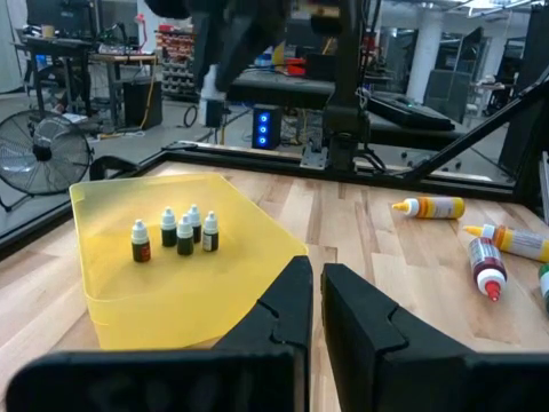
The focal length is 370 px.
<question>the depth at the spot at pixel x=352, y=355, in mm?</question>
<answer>73</answer>
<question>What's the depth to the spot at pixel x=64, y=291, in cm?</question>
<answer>44</answer>
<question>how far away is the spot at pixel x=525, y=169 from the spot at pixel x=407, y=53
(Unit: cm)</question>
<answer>372</answer>
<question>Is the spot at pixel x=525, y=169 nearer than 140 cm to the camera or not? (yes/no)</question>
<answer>Yes</answer>
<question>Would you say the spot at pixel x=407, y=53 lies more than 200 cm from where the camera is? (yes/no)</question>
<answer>Yes</answer>
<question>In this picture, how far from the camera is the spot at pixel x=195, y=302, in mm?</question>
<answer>324</answer>
